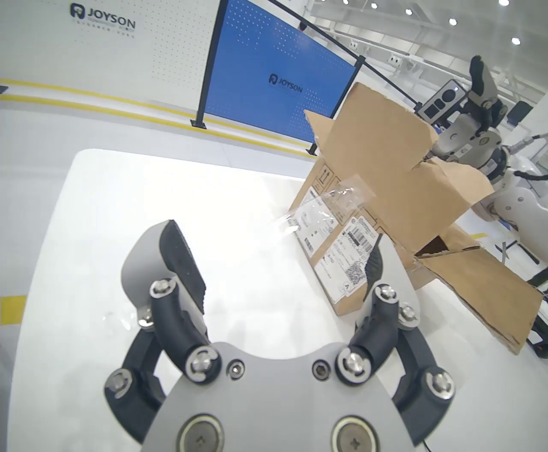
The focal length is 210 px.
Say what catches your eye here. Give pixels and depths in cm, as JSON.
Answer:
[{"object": "labelled box", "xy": [377, 171], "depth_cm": 26.8}]

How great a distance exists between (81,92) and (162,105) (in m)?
0.59

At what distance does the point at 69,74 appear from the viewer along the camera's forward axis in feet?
4.51

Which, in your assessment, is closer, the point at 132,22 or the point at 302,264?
the point at 302,264

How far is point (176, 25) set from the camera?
142.2 cm

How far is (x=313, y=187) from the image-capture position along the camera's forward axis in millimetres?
384

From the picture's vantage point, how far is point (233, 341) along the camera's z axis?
24.7 cm

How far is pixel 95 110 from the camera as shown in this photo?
1.49m

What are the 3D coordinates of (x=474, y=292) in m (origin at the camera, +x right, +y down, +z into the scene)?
(0.217, 0.073, 0.213)

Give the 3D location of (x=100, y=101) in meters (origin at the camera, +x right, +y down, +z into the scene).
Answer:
(-1.432, -1.004, 1.535)

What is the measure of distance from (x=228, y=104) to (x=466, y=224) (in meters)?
4.36

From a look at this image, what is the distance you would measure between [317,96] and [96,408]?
2696 mm

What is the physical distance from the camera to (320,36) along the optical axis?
191.2 cm

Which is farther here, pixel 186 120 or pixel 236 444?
pixel 186 120

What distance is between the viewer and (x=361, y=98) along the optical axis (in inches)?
10.73

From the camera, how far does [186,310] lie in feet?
0.25

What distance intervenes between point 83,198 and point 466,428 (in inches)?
27.63

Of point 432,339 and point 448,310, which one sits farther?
point 448,310
